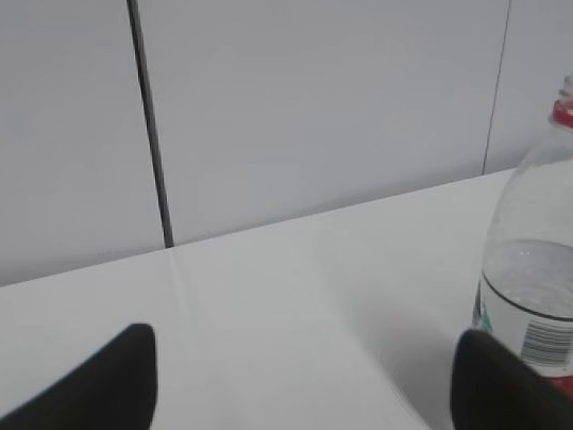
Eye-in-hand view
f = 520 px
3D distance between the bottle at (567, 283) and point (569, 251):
0.014 m
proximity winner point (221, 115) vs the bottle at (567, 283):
the bottle at (567, 283)
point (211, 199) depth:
0.526 m
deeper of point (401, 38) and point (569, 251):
point (401, 38)
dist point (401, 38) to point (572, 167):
0.355 m
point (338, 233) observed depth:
0.538 m
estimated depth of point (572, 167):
0.216 m
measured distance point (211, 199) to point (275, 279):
0.114 m
